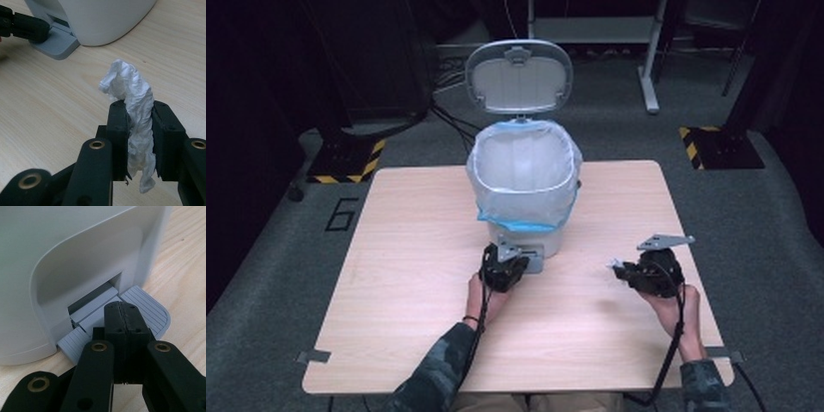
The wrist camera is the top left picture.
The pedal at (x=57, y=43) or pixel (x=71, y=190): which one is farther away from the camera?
The pedal at (x=57, y=43).

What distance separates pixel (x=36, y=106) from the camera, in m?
0.219 m.

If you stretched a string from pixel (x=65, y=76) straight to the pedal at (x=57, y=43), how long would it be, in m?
0.052 m.

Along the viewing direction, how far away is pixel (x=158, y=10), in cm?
26.7 cm.

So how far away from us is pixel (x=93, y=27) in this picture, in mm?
223 mm.

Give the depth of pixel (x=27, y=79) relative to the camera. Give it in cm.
24.3 cm.

